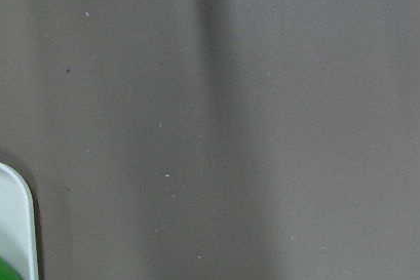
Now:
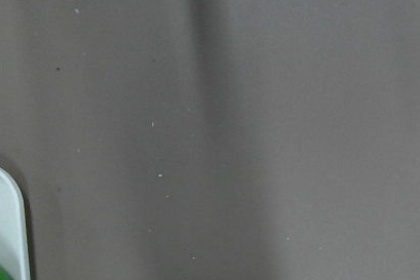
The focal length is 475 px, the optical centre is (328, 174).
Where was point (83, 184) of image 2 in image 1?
[91, 184]
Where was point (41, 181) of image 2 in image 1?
[50, 180]
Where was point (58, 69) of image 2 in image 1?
[67, 71]
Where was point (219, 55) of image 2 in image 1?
[225, 58]
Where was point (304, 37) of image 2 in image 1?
[309, 41]
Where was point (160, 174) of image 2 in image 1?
[167, 175]
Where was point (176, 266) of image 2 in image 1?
[181, 265]
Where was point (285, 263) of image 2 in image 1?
[290, 262]
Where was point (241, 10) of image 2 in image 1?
[248, 14]
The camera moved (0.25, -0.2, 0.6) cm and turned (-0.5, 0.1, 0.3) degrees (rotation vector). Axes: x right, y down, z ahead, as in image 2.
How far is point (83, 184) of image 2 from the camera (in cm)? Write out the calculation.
In image 1: (91, 184)
Lens distortion: small
Corrected for the turn = (91, 184) rotated by (0.5, -0.1, -0.3) degrees = (90, 181)
Parallax in x = 90 − 83 = 7 px, too small to triangulate
Depth by eye ≈ 34.4 cm
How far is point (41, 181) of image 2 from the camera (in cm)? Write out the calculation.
In image 1: (50, 180)
Lens distortion: small
Corrected for the turn = (50, 180) rotated by (0.5, -0.1, -0.3) degrees = (49, 177)
Parallax in x = 49 − 41 = 8 px, too small to triangulate
Depth by eye ≈ 34.4 cm
